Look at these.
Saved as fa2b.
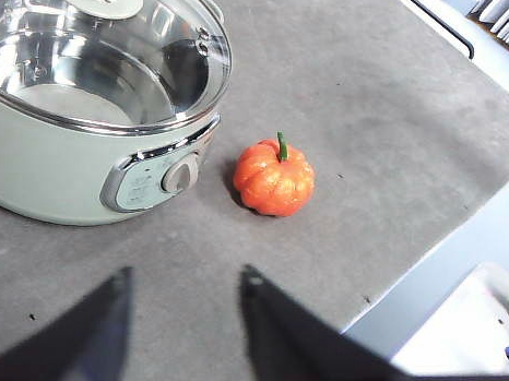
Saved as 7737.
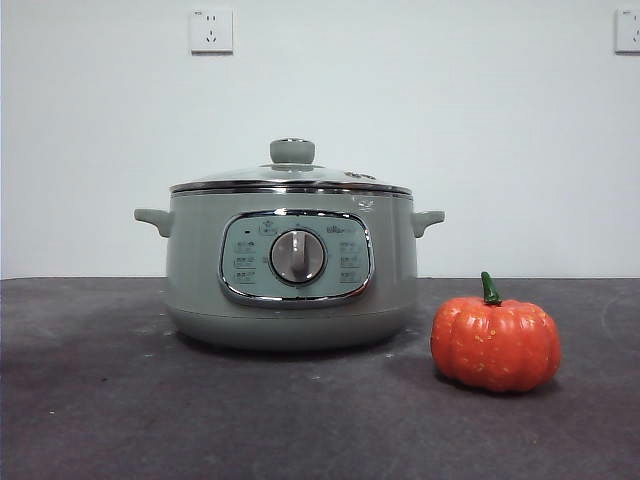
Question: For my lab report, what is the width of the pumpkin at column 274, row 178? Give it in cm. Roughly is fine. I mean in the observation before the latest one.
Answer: 8cm or so.

